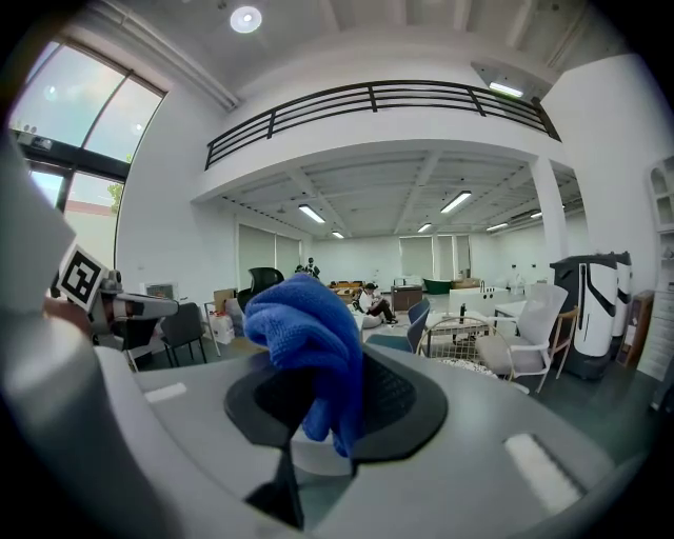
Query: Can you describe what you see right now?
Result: My gripper is holding up a bunched blue cloth in a large white room with chairs, tables, a person in the background and a railed balcony overhead.
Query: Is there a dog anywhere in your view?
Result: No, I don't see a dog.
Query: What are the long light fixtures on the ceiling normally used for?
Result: They are used to light up the room.
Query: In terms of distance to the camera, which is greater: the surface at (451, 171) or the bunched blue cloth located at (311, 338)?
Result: The surface at (451, 171).
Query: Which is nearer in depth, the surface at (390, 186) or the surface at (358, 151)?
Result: The surface at (358, 151) is nearer.
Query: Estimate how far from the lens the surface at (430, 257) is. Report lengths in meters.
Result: The surface at (430, 257) sits about 5.12 m away.
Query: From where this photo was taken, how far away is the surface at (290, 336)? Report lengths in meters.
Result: The surface at (290, 336) sits about 0.06 m away.
